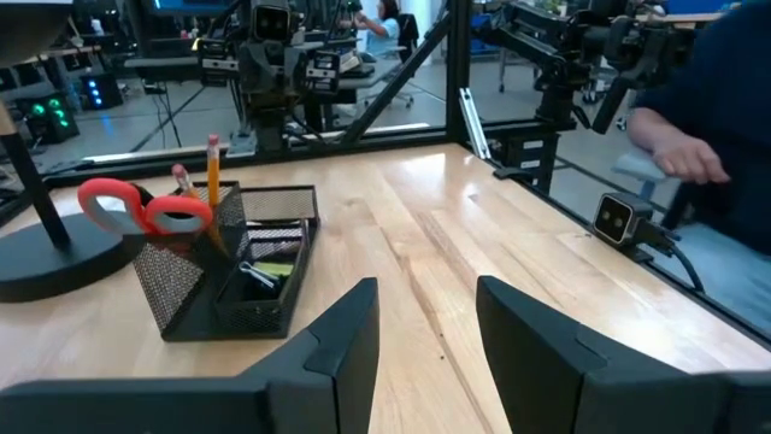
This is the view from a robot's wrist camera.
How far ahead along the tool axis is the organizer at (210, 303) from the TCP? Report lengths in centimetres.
18.1
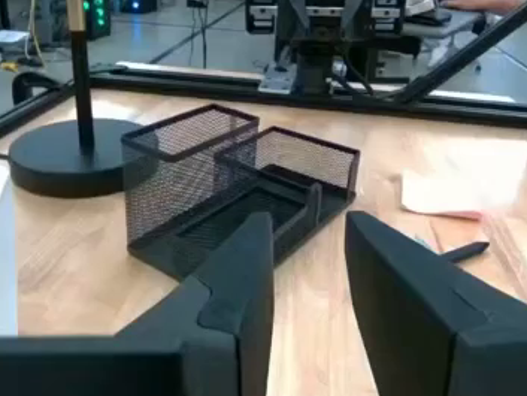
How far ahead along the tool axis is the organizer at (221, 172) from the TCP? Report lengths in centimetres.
28.8
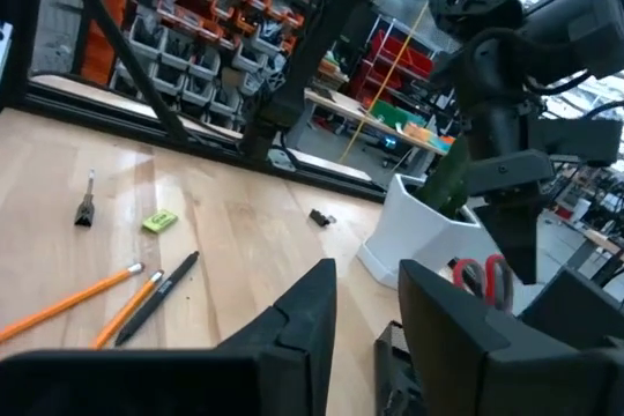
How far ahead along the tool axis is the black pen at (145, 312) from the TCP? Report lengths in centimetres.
16.9
